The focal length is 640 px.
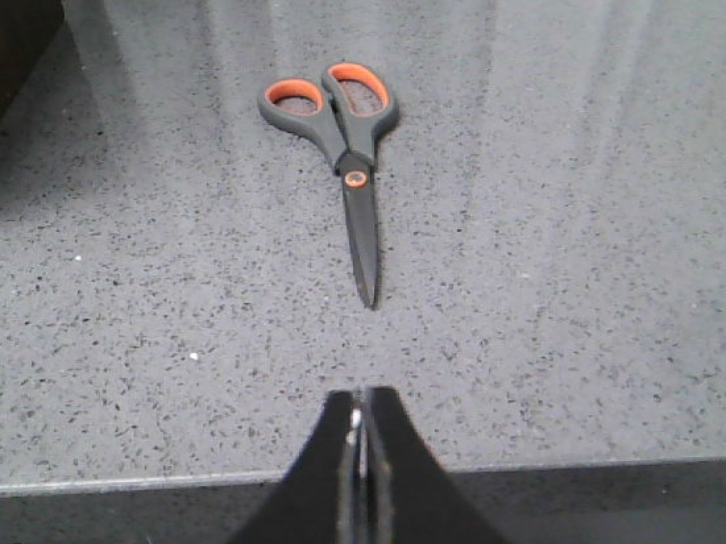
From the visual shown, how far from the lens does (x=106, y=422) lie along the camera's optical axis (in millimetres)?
238

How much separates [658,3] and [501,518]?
42.2 centimetres

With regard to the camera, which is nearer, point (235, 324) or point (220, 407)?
point (220, 407)

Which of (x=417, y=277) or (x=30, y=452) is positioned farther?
(x=417, y=277)

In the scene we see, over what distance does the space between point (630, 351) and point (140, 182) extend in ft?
0.823

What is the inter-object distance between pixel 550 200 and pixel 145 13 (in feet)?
1.140

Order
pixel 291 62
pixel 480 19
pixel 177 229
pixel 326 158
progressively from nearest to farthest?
pixel 177 229 < pixel 326 158 < pixel 291 62 < pixel 480 19

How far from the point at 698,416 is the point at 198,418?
0.182 metres

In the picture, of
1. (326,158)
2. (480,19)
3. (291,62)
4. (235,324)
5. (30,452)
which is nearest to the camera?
(30,452)

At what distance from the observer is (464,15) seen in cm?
48.3

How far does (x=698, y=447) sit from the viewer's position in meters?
0.228

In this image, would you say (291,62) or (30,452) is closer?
(30,452)

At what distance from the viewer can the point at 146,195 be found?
33.3 cm

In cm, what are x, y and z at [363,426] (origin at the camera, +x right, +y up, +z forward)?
(0.0, -2.4, 10.0)

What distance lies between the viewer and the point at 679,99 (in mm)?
392

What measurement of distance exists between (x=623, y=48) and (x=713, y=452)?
1.015 feet

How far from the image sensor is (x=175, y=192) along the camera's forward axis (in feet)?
1.096

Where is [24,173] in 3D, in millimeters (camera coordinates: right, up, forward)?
(-181, 53, 347)

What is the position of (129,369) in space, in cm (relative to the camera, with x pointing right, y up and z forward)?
(-9.2, -3.8, 25.5)

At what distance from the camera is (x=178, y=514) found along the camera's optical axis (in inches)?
9.21

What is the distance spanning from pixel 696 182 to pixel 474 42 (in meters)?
0.188

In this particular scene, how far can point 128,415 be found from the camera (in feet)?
0.788

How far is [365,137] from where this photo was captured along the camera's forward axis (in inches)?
13.81
